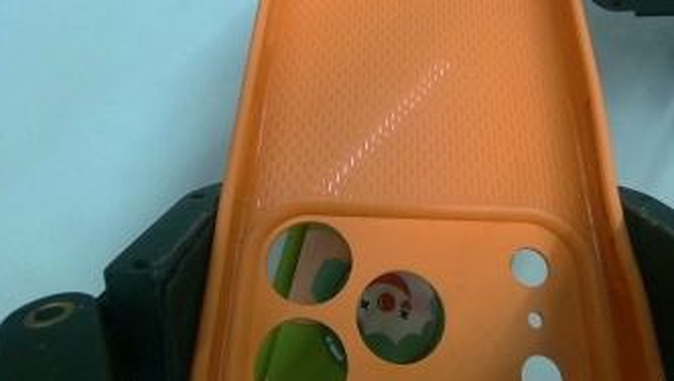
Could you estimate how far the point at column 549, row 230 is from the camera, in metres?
~0.079 metres
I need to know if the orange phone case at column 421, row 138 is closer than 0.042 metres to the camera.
No
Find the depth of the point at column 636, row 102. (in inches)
~6.9 inches
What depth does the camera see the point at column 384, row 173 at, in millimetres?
~84 millimetres
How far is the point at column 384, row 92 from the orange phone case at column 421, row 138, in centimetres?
~1.3 centimetres
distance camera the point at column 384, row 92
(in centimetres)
~9.1 centimetres
